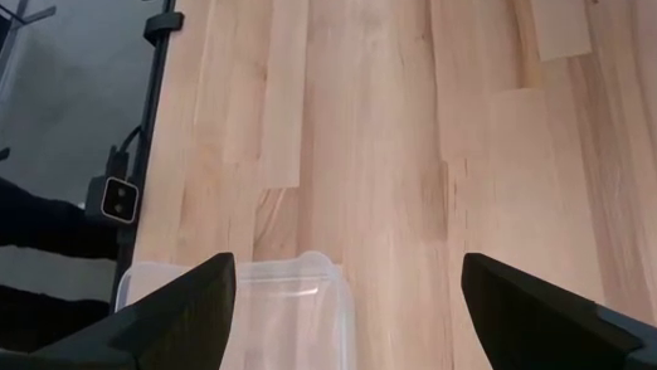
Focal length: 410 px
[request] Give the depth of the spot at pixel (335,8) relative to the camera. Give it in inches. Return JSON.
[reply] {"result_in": 18.7}
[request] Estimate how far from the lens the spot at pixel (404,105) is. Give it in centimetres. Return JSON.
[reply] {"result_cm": 40.7}
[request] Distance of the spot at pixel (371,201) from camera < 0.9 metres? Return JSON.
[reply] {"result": true}
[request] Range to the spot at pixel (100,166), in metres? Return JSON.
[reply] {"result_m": 1.588}
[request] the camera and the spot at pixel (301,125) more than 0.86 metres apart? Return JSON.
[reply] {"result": false}
